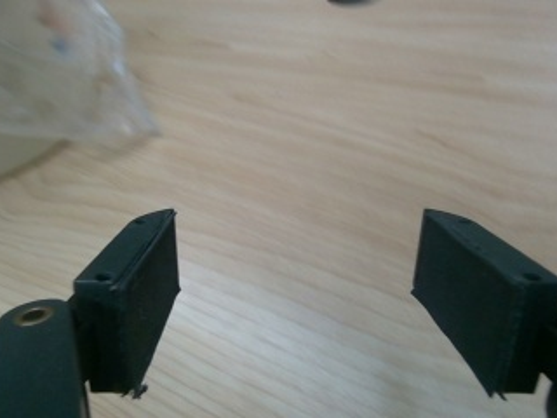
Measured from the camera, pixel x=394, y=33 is 269 millimetres away.
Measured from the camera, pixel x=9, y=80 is 190 millimetres away.
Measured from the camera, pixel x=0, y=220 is 206 millimetres away.
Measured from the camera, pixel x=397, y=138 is 206 millimetres away.
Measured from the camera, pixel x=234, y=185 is 199 millimetres away.
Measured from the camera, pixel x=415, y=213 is 175 millimetres away.
